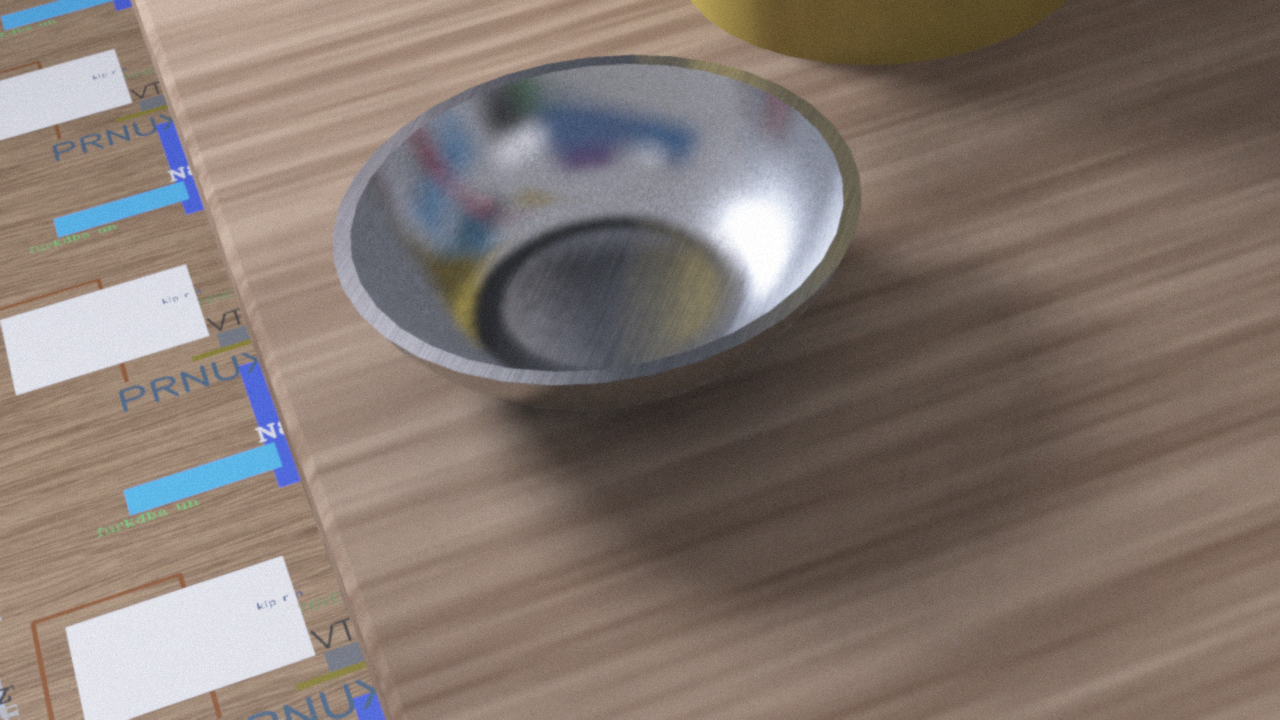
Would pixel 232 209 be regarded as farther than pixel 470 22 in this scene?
No

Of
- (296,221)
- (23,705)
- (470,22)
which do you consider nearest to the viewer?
(296,221)

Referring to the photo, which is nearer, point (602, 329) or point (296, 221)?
point (602, 329)

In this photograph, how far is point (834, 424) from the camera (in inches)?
13.46

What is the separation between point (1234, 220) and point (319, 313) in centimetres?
16.3

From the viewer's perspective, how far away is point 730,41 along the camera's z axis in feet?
1.404

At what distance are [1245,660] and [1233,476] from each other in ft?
0.120

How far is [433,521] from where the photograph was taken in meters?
0.335

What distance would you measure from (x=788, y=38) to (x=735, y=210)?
0.059 m

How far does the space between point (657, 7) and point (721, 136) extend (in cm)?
7.1

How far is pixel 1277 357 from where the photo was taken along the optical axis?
343 mm

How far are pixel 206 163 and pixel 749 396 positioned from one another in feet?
0.429

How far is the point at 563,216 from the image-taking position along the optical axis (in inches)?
15.06

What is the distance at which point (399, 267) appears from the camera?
1.187ft

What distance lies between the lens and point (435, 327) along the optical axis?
1.170 feet

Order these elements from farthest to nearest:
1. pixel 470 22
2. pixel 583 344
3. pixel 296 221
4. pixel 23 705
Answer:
pixel 23 705, pixel 470 22, pixel 296 221, pixel 583 344

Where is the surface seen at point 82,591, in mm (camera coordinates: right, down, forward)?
(-356, 148, 1343)

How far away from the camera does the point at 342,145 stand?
0.415m

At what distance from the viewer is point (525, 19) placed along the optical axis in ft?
1.450

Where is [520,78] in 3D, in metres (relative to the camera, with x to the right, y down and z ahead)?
(-0.022, -0.051, 0.382)

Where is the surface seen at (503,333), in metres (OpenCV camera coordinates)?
(-0.023, -0.005, 0.361)
